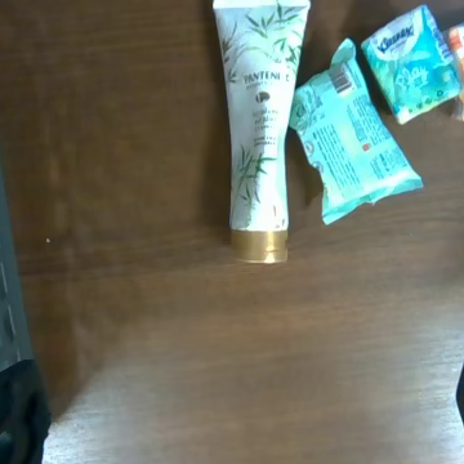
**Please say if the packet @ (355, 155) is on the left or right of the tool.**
Right, judging by the image.

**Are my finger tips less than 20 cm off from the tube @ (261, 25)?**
No.

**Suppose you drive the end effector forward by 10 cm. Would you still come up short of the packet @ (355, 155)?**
Yes.

